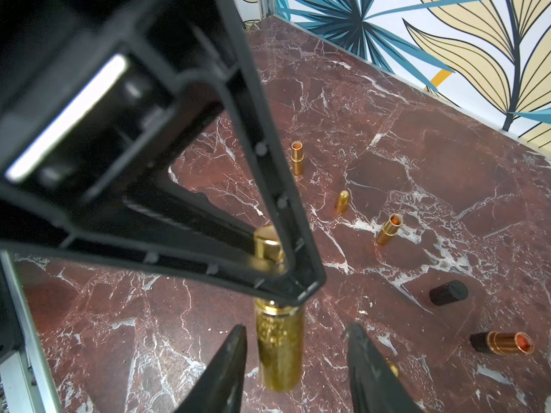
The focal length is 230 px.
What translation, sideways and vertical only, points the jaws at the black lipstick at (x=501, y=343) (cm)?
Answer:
right 20.5 cm, down 13.2 cm
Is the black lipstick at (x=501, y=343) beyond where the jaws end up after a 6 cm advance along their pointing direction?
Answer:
yep
